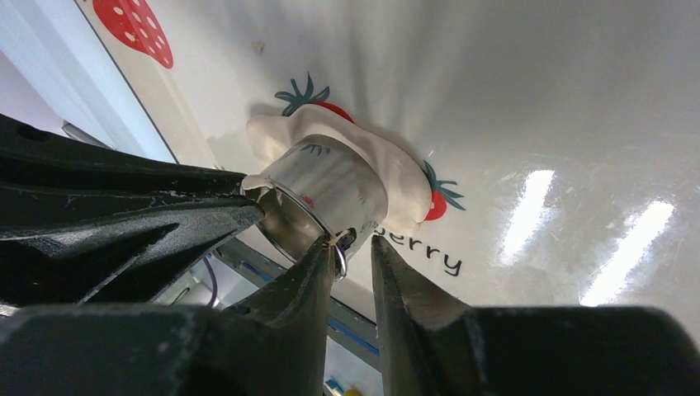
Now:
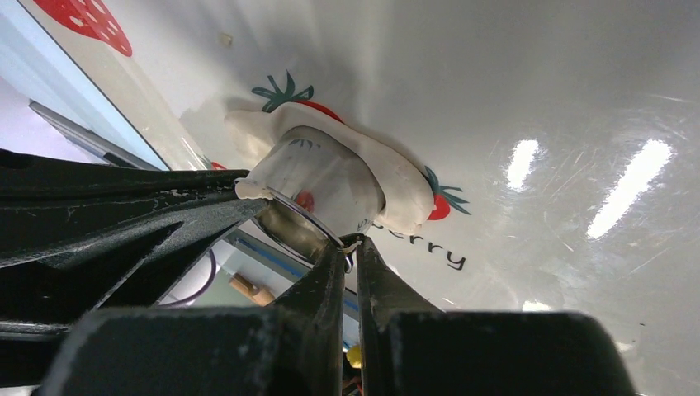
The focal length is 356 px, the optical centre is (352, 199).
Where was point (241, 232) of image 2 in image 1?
[245, 251]
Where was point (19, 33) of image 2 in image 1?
[73, 55]
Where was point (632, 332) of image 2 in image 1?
hidden
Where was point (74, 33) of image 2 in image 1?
[127, 48]
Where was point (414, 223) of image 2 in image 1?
[413, 222]
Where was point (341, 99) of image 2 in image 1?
[353, 98]
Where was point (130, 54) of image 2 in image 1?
[170, 67]
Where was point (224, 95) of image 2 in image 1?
[248, 101]
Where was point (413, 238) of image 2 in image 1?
[412, 243]
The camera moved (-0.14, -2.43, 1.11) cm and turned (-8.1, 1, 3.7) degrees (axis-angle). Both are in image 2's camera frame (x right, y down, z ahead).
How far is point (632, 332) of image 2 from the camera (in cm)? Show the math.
In image 1: hidden, so can't triangulate
Depth by eye ≈ 13.1 cm
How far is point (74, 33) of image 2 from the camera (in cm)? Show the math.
In image 1: (127, 48)
Lens distortion: small
With the camera's turn undone = (127, 48) rotated by (8.1, -1, -3.7) degrees = (90, -1)
Parallax in y = -1 - 33 = -34 px
Pixels from centre = -1 - 199 = -200 px
Depth = (focal length · move down - pixels from centre · move ahead) / parallax = (356 · (-2.43) - (-200) · 1.11) / (-34) = (-865.08 - (-222)) / (-34) = -643.08 / (-34) = 18.9 cm
